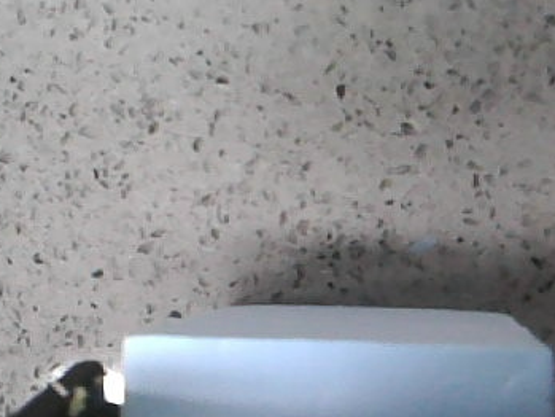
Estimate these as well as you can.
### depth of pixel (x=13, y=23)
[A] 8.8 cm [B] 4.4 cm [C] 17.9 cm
C

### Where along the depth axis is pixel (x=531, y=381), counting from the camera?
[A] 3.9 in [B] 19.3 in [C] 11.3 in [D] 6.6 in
A

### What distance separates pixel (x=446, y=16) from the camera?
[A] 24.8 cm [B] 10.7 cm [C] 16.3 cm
C

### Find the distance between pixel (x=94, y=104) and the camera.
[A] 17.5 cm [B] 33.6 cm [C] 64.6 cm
A

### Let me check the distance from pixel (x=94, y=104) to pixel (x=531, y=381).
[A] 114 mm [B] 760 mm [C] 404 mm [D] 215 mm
A

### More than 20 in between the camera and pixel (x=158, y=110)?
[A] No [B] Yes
A

